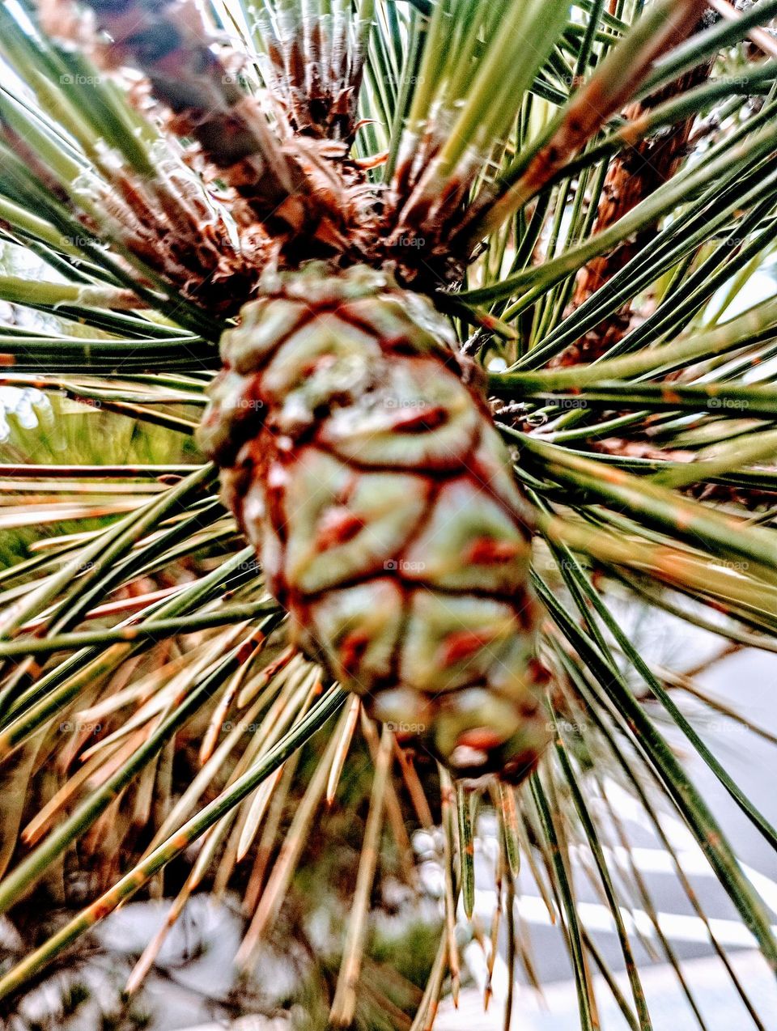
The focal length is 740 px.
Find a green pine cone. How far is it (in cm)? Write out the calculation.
Location: (385, 512)
Endpoints: (282, 277), (513, 781)
Size in pixels = sqrt((513 - 282)^2 + (781 - 277)^2) = 554 px
True size: about 5.0 cm
Distance = focal length * true size / size in pixels = 740 * 5.0 / 554 = 6.7 cm
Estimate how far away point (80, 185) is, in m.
0.077
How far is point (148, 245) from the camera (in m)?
0.082
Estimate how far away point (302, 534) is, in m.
0.067
